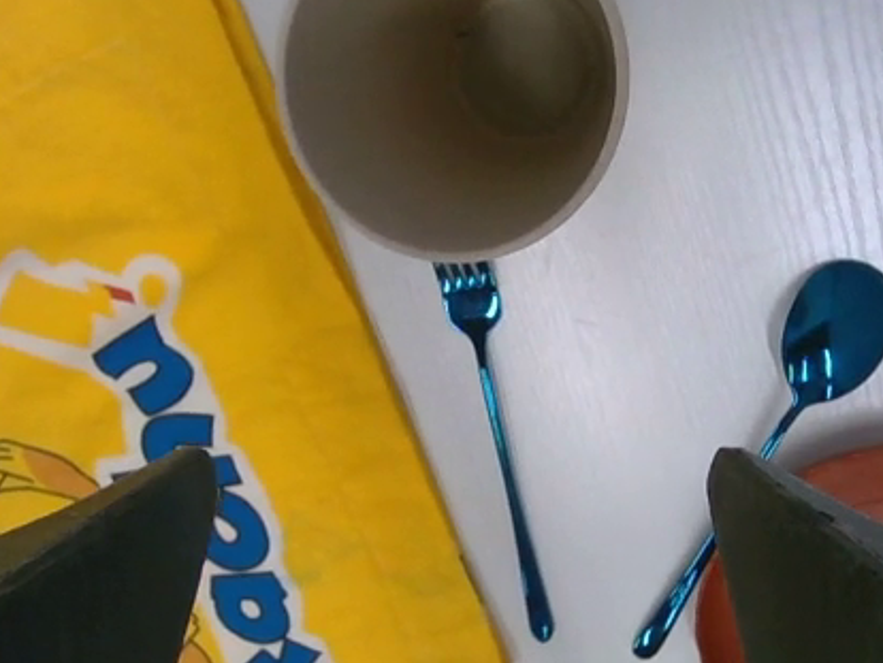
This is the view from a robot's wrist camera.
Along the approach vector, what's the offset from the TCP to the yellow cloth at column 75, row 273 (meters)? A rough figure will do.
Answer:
0.19 meters
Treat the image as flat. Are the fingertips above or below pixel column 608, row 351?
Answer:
below
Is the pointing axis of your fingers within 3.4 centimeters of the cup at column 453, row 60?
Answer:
no
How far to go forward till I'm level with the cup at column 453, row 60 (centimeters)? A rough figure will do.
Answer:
21 centimeters
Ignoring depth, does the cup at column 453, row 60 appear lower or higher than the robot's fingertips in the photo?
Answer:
higher
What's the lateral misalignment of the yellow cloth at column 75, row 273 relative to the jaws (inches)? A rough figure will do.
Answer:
left by 7 inches
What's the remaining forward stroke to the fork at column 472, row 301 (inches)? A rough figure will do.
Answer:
6 inches
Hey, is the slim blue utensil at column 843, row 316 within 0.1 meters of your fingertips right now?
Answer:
no
